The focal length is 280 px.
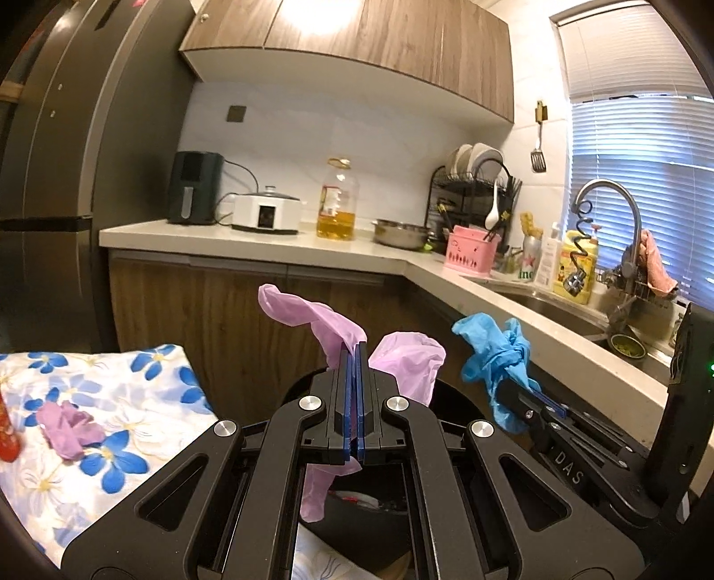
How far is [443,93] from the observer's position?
928mm

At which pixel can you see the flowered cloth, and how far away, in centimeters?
[134, 402], 25.1 centimeters

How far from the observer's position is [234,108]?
1.022m

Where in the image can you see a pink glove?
[313, 319]

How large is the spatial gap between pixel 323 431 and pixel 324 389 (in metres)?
0.020

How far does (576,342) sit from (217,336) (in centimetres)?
87.0

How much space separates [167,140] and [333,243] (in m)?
0.903

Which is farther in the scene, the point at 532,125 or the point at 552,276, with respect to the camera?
the point at 532,125

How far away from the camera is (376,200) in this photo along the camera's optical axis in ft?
4.298

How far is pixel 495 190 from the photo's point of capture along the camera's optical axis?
0.934 m

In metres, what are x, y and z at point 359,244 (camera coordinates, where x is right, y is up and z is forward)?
(0.021, 0.149, 1.012)

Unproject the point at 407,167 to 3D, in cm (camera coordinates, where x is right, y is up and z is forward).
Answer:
(27.3, 60.3, 129.8)

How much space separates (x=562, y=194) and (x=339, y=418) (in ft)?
3.721

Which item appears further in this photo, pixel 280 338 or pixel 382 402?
pixel 280 338

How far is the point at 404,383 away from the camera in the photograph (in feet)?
0.419

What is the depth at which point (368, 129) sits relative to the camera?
1.200 meters

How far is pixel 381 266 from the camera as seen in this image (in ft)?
2.595

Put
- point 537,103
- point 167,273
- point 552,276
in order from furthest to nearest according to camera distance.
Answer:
point 537,103
point 552,276
point 167,273

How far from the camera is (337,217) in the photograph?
1063 mm
